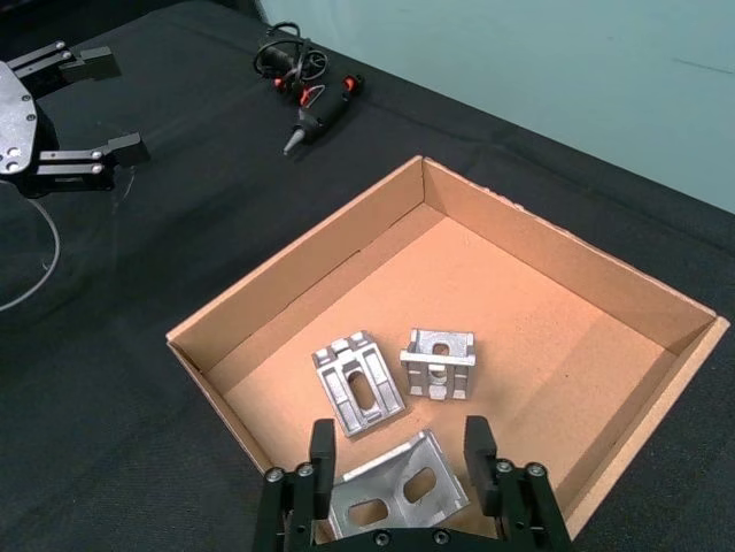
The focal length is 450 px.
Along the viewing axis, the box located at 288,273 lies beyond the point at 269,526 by 163 mm.
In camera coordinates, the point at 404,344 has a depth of 267 mm.
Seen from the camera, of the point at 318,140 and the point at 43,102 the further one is the point at 43,102.
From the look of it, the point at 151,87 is 510 mm from the camera.
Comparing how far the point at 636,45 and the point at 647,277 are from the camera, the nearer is the point at 647,277.
